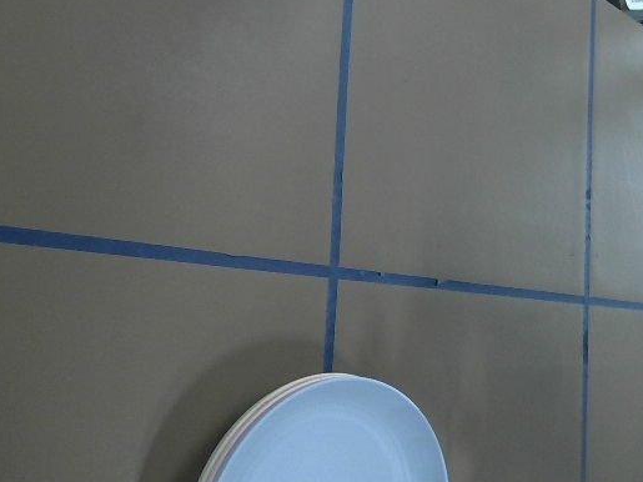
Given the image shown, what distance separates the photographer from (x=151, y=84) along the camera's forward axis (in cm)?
39.8

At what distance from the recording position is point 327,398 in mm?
449

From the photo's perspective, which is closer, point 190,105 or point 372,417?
point 190,105

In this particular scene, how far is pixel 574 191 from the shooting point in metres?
0.727

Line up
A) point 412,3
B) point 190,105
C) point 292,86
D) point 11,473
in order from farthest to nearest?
point 412,3
point 292,86
point 190,105
point 11,473

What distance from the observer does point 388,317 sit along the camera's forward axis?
52.7 cm

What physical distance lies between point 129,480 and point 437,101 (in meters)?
0.431

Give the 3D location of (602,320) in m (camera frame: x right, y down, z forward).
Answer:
(0.355, 0.100, 0.752)

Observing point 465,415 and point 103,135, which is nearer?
point 103,135

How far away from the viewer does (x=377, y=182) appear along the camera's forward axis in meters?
0.526

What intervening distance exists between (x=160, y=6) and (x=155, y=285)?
0.643 ft

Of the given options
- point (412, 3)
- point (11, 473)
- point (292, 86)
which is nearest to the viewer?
point (11, 473)

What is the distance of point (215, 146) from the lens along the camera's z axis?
0.427m

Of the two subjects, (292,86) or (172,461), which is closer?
(172,461)

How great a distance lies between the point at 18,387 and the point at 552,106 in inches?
25.00

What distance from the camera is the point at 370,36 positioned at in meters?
0.527

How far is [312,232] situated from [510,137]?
294 mm

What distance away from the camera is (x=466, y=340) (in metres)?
0.591

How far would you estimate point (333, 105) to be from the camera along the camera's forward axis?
498 millimetres

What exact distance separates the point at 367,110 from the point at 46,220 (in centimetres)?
29.0

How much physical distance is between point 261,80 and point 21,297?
0.236m

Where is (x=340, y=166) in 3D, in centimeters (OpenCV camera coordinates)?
(1.6, -6.4, 50.0)

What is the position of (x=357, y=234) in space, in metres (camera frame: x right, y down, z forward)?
(0.031, -0.006, 0.509)
